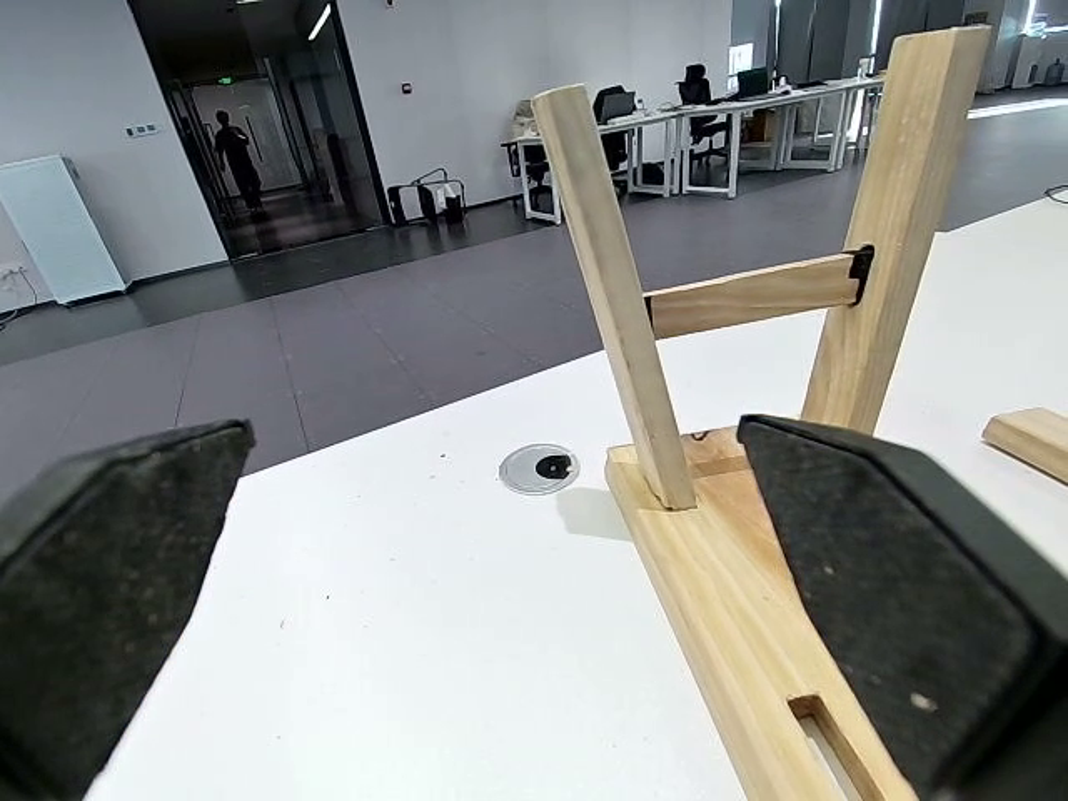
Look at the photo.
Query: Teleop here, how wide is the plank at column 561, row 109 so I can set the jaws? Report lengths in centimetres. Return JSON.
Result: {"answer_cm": 3}
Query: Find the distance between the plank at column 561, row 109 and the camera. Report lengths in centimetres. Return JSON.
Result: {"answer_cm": 21}
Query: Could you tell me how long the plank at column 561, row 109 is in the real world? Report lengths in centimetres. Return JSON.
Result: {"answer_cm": 22}
